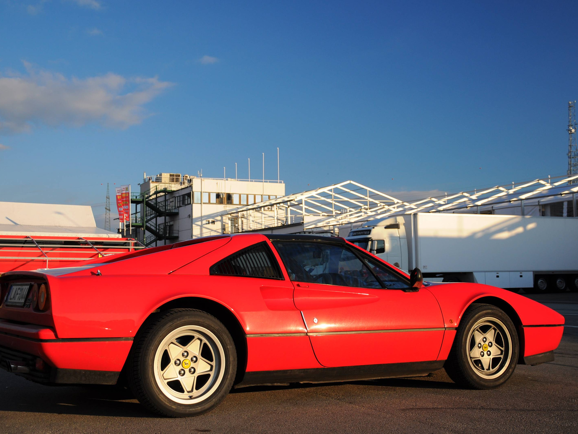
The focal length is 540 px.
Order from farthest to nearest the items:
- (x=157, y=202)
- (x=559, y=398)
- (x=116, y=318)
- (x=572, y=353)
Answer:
(x=157, y=202)
(x=572, y=353)
(x=559, y=398)
(x=116, y=318)

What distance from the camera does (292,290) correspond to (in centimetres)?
415

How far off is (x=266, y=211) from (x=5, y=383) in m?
43.1

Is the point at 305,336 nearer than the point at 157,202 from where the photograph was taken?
Yes

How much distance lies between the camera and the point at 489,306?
4.85 meters

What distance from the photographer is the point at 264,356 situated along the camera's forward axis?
12.9ft

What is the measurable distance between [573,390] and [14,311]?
4556mm

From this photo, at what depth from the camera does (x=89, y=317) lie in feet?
11.6

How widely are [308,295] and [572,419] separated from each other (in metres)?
2.01

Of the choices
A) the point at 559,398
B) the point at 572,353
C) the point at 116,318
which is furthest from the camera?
the point at 572,353

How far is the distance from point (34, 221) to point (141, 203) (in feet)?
90.1

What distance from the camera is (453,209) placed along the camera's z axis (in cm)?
3000

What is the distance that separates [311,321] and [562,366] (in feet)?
10.9

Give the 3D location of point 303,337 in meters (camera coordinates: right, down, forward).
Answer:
(0.11, 0.89, 4.03)

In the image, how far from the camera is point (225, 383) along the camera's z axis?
151 inches

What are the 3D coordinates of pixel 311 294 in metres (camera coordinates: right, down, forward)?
(0.18, 0.60, 4.19)

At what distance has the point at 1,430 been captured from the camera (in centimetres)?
341

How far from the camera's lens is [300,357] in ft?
13.2

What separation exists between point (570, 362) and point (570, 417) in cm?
258

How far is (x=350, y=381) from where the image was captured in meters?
4.61

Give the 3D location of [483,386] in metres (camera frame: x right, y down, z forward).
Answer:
(1.68, 1.46, 4.69)

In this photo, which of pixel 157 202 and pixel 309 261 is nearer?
pixel 309 261
